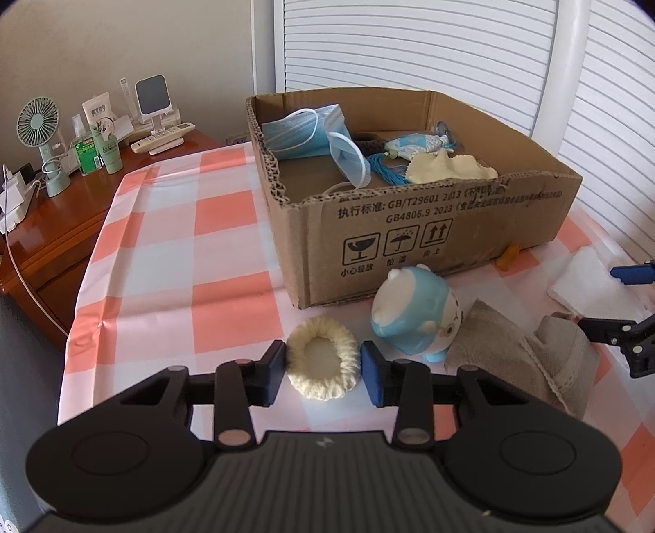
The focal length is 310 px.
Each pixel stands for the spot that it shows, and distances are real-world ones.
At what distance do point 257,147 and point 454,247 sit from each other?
0.144m

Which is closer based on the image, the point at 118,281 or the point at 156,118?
the point at 118,281

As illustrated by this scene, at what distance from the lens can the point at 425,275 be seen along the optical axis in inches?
5.80

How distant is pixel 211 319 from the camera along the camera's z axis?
179 millimetres

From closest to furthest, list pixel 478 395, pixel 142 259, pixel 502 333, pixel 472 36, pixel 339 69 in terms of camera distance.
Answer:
pixel 478 395, pixel 502 333, pixel 142 259, pixel 472 36, pixel 339 69

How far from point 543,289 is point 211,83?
35.73 inches

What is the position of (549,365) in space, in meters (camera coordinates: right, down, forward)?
(0.118, 0.048, 0.123)

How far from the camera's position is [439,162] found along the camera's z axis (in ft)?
0.886

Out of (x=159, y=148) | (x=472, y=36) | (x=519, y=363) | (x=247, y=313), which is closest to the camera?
(x=519, y=363)

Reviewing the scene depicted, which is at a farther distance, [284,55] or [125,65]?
[284,55]

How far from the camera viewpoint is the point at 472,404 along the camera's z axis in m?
0.067

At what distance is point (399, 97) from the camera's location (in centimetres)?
34.0

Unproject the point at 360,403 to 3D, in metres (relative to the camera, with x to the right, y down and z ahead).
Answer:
(0.018, 0.065, 0.144)

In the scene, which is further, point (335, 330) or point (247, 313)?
point (247, 313)

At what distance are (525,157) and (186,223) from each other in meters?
0.326

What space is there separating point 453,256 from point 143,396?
187mm

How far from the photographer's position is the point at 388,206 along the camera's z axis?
0.466 ft

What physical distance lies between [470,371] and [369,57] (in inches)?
26.74

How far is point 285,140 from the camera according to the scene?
0.263 m

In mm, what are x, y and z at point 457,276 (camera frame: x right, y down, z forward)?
(95, 2, 205)

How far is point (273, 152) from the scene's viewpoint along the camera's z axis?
267 mm

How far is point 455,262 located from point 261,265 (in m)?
0.135

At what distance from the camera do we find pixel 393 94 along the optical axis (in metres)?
0.334
